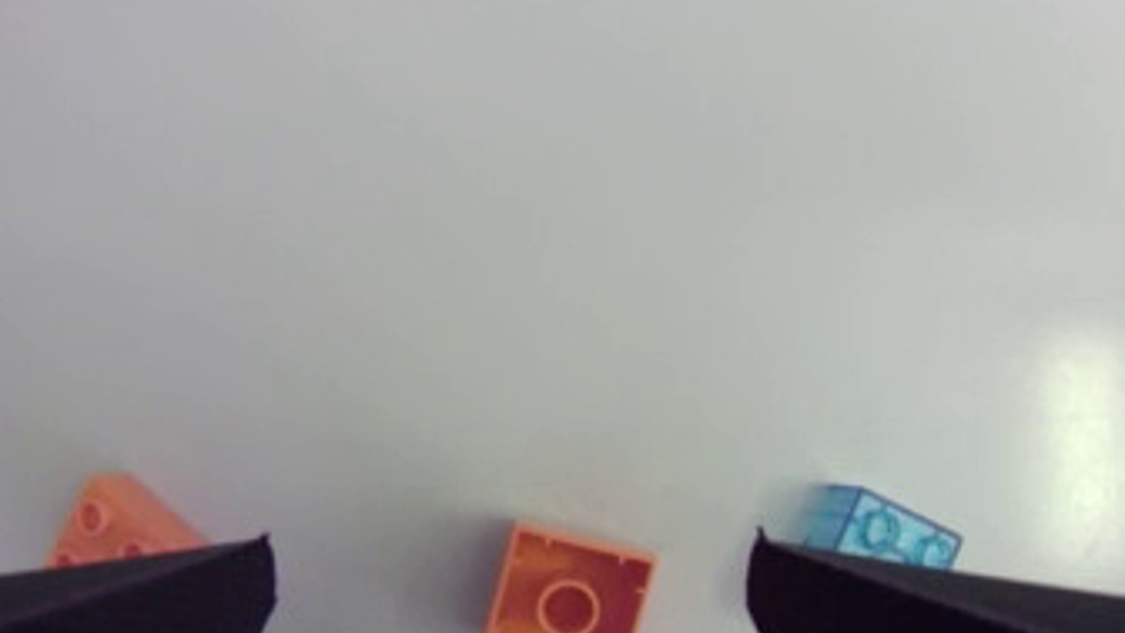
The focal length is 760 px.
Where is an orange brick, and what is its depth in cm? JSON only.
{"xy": [567, 604], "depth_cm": 16.2}
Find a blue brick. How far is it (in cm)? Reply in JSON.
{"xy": [865, 524], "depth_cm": 15.2}
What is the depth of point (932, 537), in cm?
15.0
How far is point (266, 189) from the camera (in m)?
0.20
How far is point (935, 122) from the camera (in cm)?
18.1
